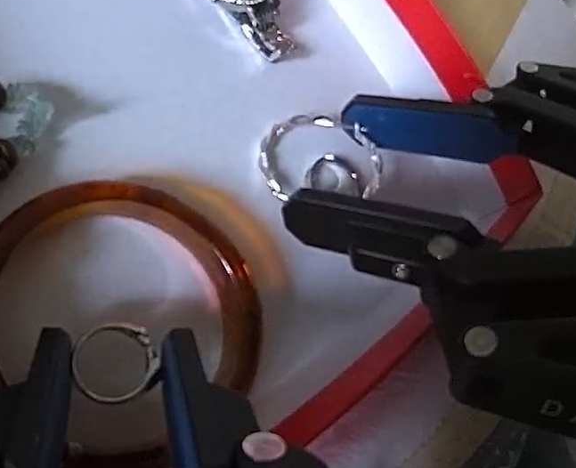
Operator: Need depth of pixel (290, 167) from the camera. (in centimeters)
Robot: The camera is 17.4 cm from pixel (290, 167).
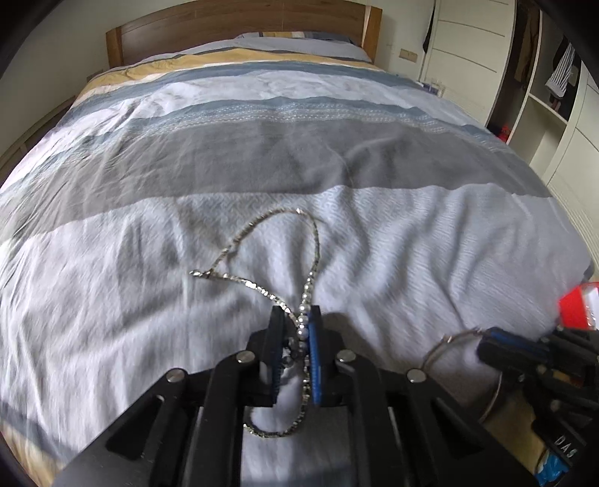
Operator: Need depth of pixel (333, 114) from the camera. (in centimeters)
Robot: The camera is 28.5 cm from pixel (333, 114).
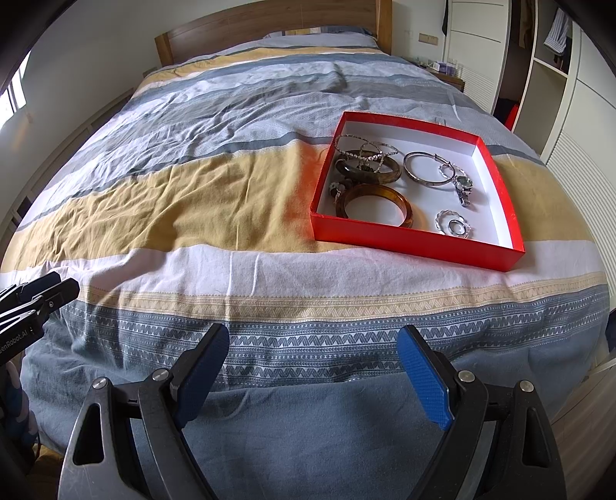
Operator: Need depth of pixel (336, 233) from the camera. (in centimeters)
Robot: The camera is 20.2 cm from pixel (336, 233).
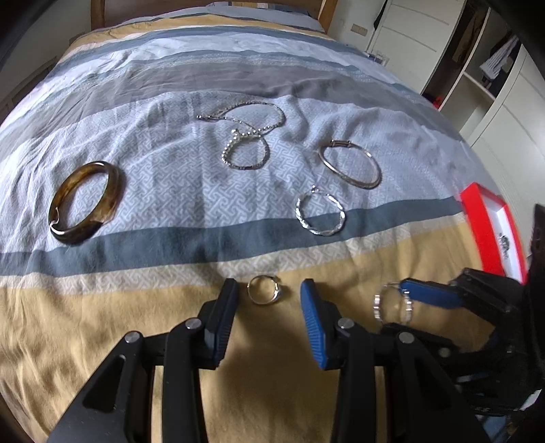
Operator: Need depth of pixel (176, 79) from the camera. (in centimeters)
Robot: The camera is 22.2 cm from pixel (176, 79).
